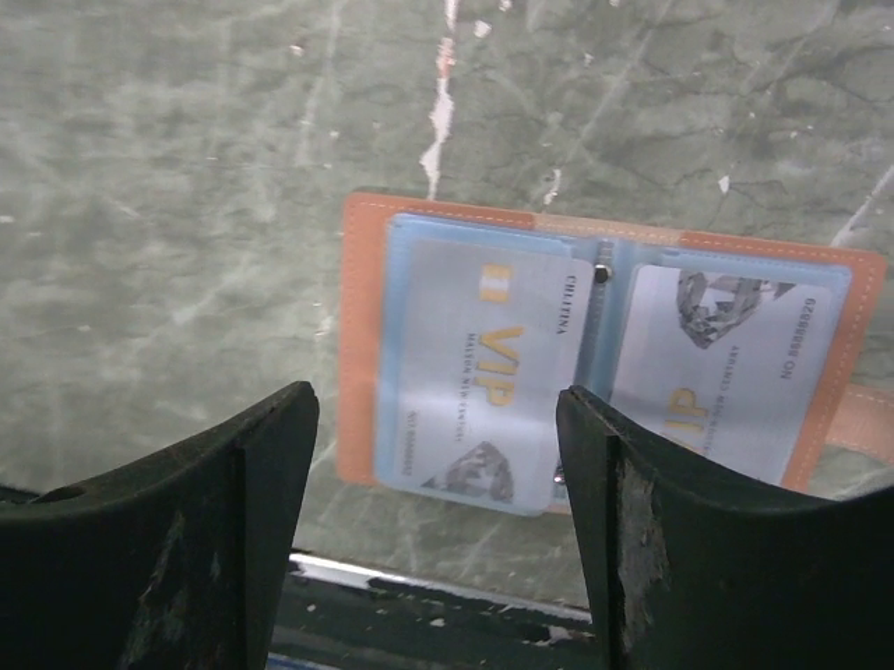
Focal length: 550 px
Prompt: Quick sanity check: is the thin card at pixel (721, 363) closer than 20cm to the end effector tips? Reply YES or NO.
Response: YES

